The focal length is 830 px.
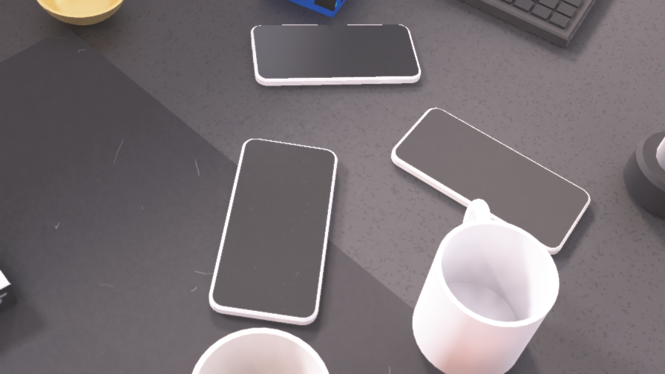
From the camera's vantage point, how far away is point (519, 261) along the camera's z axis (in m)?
0.575

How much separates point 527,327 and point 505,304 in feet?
0.297

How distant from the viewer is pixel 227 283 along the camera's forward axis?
589mm

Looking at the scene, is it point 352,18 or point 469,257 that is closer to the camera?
point 469,257

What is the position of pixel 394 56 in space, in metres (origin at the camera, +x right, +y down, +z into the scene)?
(0.056, -0.118, 0.755)

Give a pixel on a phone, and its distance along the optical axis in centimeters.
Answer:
(491, 177), 68.1 centimeters

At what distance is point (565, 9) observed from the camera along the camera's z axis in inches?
31.95

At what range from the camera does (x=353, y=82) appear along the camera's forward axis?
73.6 centimetres

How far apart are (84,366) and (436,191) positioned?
11.84 inches

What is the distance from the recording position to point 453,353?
0.552 metres

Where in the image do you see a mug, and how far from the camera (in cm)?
(490,289), 61.5 cm

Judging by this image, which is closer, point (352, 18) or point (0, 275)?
point (0, 275)

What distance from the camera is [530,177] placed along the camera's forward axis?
2.249 feet

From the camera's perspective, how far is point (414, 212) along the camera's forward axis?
2.165 feet

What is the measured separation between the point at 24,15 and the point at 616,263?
1.802 feet

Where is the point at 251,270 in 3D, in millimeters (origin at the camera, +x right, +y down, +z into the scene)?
(-58, 60, 597)

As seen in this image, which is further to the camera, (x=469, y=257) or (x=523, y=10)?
(x=523, y=10)

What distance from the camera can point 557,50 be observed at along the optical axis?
31.45 inches

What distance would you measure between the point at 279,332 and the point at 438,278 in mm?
110
